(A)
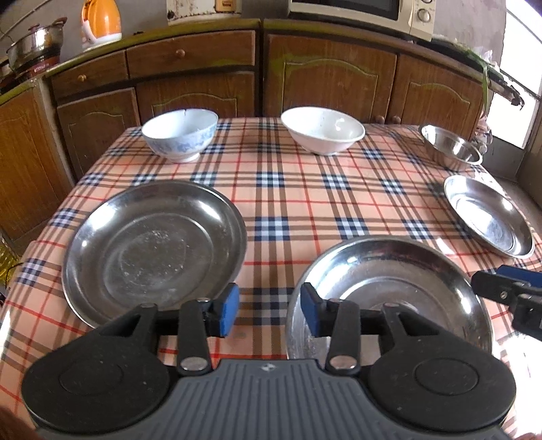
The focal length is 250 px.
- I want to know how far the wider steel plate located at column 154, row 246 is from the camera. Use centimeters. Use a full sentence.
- The wider steel plate located at column 154, row 246 lies at roughly 27.8 centimetres from the camera.
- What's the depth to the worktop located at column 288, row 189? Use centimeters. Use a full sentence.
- The depth of the worktop located at column 288, row 189 is 36.1 centimetres.
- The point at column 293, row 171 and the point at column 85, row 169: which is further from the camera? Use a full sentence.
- Comparing how far the point at column 293, row 171 and the point at column 85, row 169 are from the camera, the farther is the point at column 85, row 169.
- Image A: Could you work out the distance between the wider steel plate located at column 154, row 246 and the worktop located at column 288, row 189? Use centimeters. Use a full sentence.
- From the wider steel plate located at column 154, row 246 to the worktop located at column 288, row 189 it is 20.0 centimetres.
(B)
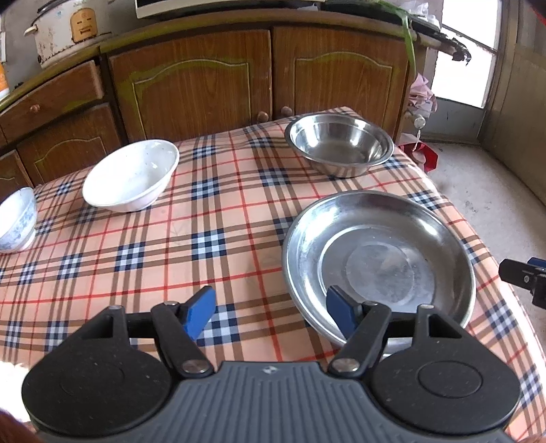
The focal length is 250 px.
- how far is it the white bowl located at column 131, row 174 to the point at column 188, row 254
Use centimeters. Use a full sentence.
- The point at column 188, row 254 lies at a distance from the white bowl located at column 131, row 174 of about 19.6 centimetres.
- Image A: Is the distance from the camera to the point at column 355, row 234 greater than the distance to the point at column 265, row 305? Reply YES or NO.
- YES.
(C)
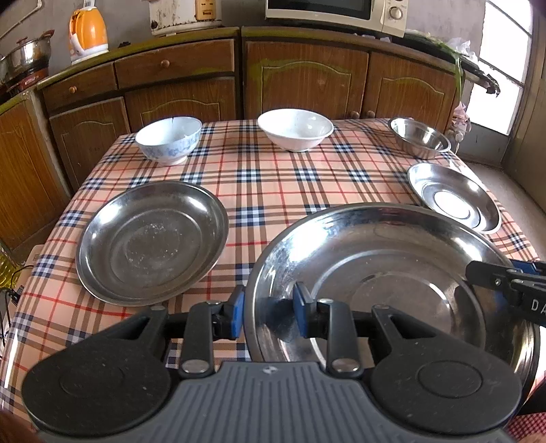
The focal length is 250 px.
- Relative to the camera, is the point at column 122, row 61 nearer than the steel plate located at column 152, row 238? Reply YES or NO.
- NO.
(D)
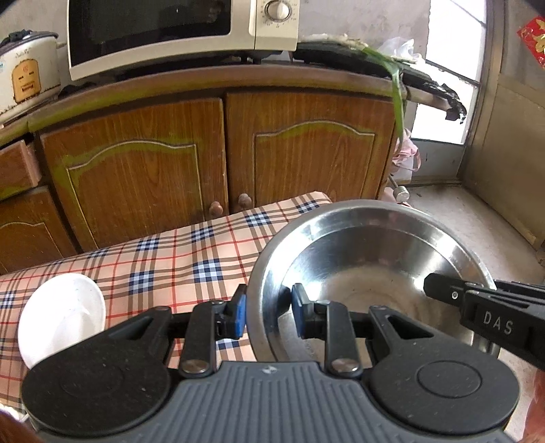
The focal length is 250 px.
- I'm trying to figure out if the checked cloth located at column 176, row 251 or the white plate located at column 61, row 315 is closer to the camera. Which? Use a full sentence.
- Between the checked cloth located at column 176, row 251 and the white plate located at column 61, row 315, the one that comes first in depth is the white plate.
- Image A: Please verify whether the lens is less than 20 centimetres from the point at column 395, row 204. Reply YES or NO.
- NO.
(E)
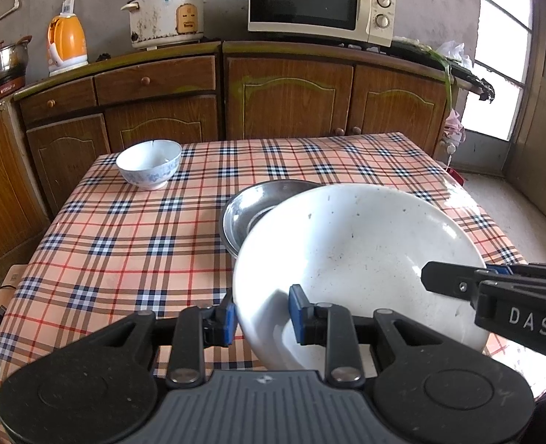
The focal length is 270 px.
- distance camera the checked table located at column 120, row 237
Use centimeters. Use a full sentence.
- The distance from the camera to the checked table located at column 120, row 237 is 38.8 centimetres.
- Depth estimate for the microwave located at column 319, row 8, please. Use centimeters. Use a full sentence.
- The camera sees the microwave located at column 319, row 8 at a depth of 64.0 centimetres.
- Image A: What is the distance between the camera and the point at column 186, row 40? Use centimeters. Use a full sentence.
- Looking through the camera, the point at column 186, row 40 is about 50.6 centimetres away.
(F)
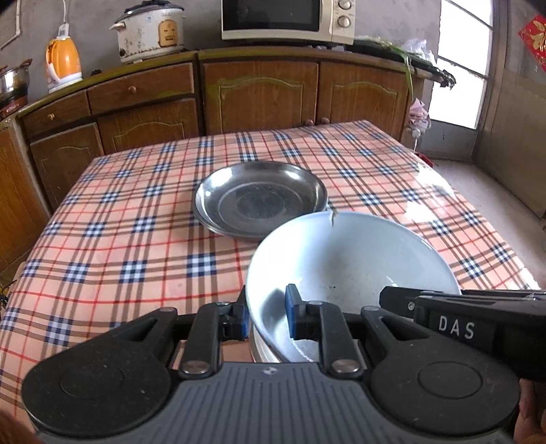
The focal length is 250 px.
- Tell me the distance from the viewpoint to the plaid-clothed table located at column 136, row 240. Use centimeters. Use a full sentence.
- The camera sees the plaid-clothed table located at column 136, row 240 at a depth of 36.1 centimetres.
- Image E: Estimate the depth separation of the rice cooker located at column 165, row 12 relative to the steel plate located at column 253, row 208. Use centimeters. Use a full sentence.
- Seen from the camera, the rice cooker located at column 165, row 12 lies further off than the steel plate located at column 253, row 208 by about 20.0 centimetres.
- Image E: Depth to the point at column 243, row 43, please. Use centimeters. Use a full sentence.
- The distance from the camera to the point at column 243, row 43 comes out to 63.7 centimetres.
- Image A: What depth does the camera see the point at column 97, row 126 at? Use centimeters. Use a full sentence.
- Measured from the camera, the point at column 97, row 126 is 67.5 centimetres away.
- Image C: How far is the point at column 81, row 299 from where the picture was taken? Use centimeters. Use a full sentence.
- From the look of it, the point at column 81, row 299 is 24.3 centimetres from the camera.
